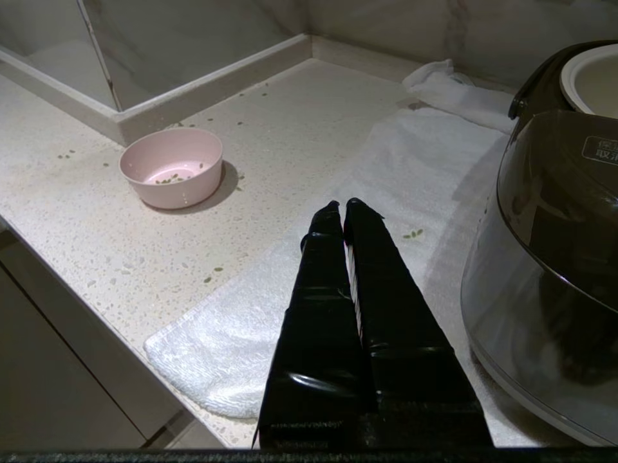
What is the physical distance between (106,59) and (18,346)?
17.59 inches

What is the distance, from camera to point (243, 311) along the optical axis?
14.36 inches

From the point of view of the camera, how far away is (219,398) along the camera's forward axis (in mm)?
305

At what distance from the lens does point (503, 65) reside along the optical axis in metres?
0.608

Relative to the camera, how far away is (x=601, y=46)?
357mm

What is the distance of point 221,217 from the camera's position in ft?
1.549

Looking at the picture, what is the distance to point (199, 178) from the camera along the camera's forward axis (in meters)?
0.456

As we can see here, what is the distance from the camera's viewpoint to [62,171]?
547 millimetres

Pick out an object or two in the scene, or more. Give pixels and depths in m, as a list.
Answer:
- cooker [595,271]: 0.176 m
- bowl [171,166]: 0.537 m

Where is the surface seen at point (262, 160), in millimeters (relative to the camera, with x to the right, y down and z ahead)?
(-62, -94, 551)

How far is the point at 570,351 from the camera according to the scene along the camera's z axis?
0.674ft

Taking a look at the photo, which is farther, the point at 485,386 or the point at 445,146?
the point at 445,146

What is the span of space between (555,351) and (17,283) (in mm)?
657

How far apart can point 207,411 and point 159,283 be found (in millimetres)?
144

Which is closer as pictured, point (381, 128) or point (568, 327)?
point (568, 327)

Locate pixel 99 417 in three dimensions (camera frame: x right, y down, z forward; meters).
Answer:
(-0.423, 0.375, 0.826)

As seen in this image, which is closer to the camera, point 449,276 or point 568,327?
point 568,327

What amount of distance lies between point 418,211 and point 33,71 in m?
0.667
